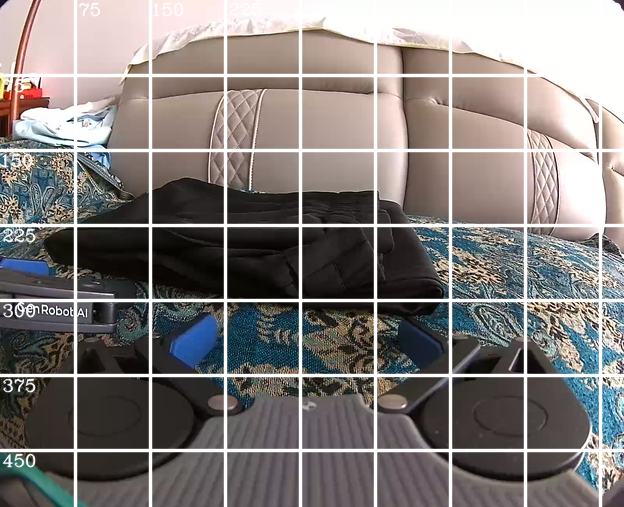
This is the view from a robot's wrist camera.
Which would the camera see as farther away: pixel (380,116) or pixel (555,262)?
Pixel (380,116).

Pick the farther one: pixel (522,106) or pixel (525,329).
Pixel (522,106).

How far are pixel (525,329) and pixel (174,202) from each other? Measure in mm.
348 mm.

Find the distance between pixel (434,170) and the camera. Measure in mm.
499 mm.

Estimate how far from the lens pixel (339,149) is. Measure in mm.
494 mm.

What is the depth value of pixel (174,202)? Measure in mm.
300 mm.

